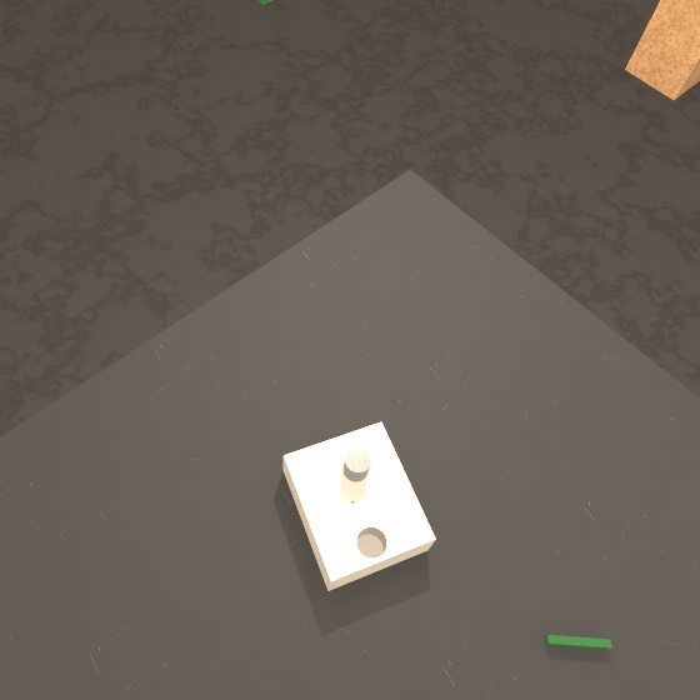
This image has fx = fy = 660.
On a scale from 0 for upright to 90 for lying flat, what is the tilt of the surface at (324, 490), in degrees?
about 90 degrees

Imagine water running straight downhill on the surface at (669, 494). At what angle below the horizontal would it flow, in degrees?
about 0 degrees

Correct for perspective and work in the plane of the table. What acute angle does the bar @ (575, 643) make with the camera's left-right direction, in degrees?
about 3 degrees

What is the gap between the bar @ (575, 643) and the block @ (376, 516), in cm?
about 18.4 centimetres

